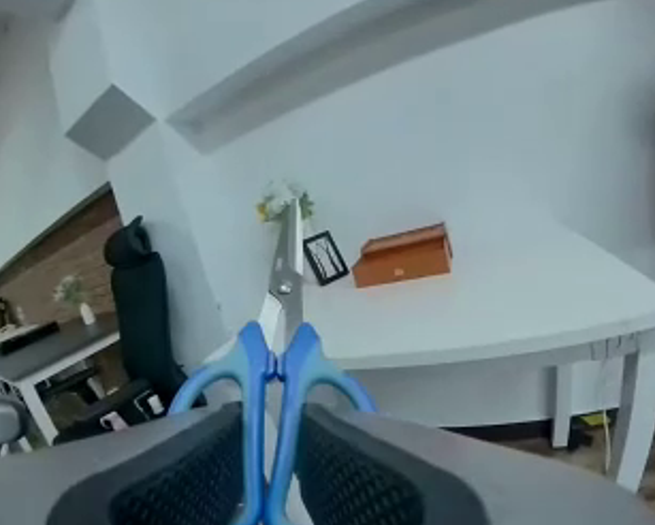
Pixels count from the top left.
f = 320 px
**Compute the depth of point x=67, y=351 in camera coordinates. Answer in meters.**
Approx. 1.34 meters

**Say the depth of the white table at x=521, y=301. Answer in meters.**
Approx. 0.58 meters

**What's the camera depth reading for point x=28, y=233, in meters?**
Approx. 2.04 meters

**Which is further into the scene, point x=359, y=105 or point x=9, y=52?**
Point x=9, y=52

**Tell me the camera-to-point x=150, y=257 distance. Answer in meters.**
Approx. 1.24 meters

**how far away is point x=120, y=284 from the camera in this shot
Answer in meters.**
Approx. 1.38 meters

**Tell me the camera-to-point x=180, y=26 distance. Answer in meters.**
Approx. 1.04 meters

